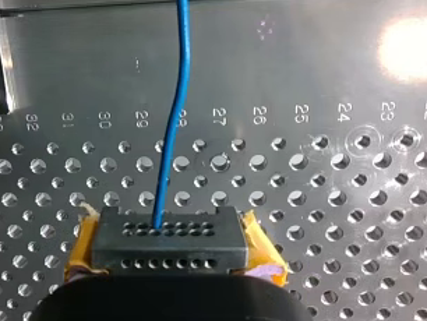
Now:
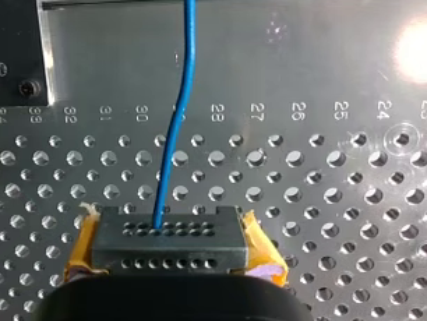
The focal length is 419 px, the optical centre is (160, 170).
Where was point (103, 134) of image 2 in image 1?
[67, 141]
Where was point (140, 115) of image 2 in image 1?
[103, 121]
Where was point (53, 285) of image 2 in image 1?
[22, 294]
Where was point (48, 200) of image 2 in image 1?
[13, 209]
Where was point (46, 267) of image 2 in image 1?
[14, 277]
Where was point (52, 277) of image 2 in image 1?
[20, 286]
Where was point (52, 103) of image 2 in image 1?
[13, 111]
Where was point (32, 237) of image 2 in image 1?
out of view
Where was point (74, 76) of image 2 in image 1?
[35, 83]
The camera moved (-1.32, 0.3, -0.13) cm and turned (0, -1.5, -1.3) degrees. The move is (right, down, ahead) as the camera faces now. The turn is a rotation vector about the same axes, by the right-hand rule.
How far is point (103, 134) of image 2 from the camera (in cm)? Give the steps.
Match in image 1: (67, 141)
Lens distortion: small
Corrected for the turn = (67, 141) rotated by (0, 1.5, 1.3) degrees = (79, 139)
Shift in x = 79 - 103 = -24 px
Pixels from centre = 79 - 160 = -81 px
Depth = (focal length · move right - pixels from centre · move ahead) / shift = (419 · (-1.32) - (-81) · (-0.13)) / (-24) = (-553.08 - 10.53) / (-24) = -563.61 / (-24) = 23.5 cm
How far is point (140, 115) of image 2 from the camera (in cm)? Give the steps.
Match in image 1: (103, 121)
Lens distortion: small
Corrected for the turn = (103, 121) rotated by (0, 1.5, 1.3) degrees = (115, 120)
Shift in x = 115 - 140 = -25 px
Pixels from centre = 115 - 160 = -45 px
Depth = (focal length · move right - pixels from centre · move ahead) / shift = (419 · (-1.32) - (-45) · (-0.13)) / (-25) = (-553.08 - 5.85) / (-25) = -558.93 / (-25) = 22.4 cm
